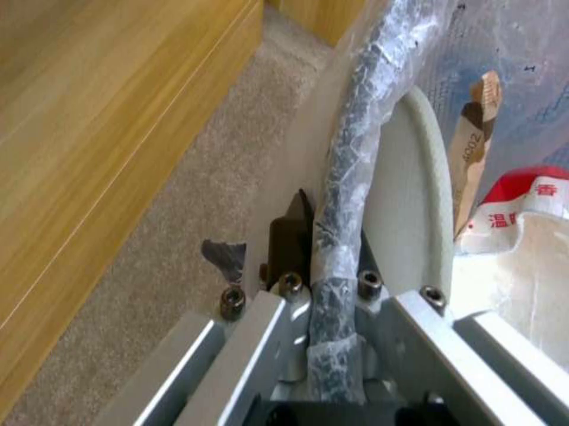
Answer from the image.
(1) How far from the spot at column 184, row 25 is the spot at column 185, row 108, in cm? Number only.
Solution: 9.5
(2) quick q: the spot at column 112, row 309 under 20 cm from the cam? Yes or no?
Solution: No.
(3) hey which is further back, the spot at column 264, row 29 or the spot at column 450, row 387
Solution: spot at column 264, row 29
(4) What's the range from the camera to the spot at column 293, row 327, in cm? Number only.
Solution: 9.8
